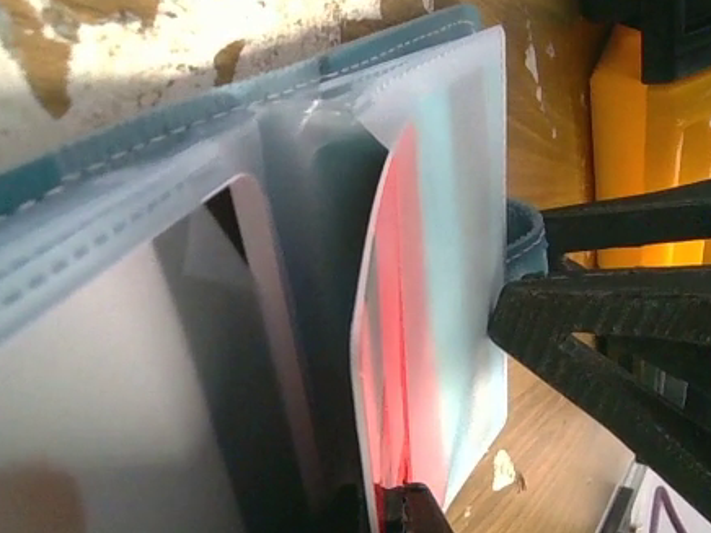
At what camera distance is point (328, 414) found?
0.097 m

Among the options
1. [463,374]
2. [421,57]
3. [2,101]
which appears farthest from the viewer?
[463,374]

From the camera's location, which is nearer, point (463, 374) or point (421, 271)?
point (421, 271)

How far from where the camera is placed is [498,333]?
0.135 m

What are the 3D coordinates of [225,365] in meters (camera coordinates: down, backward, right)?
(0.012, -0.075, -0.015)

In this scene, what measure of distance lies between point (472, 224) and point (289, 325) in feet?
0.164

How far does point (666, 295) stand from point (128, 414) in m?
0.094

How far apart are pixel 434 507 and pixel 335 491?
2.4 cm

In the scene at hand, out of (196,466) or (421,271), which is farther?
(421,271)

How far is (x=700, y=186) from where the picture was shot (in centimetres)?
14.7

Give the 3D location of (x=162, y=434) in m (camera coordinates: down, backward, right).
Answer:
(0.018, -0.067, -0.020)

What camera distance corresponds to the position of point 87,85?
6.2cm

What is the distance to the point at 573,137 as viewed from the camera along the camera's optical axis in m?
0.228

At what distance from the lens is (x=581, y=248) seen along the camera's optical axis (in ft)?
0.505

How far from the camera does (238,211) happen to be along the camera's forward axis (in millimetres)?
74

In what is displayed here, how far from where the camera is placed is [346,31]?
9.8 centimetres

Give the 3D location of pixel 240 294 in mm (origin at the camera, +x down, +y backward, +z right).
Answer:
(3, -76, -13)

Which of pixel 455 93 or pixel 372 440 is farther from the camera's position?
pixel 455 93

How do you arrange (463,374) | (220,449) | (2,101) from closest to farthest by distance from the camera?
1. (2,101)
2. (220,449)
3. (463,374)

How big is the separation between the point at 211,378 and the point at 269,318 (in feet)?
0.039

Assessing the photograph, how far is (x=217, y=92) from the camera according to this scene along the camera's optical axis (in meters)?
0.077

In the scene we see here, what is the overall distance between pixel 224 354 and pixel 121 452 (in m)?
0.016
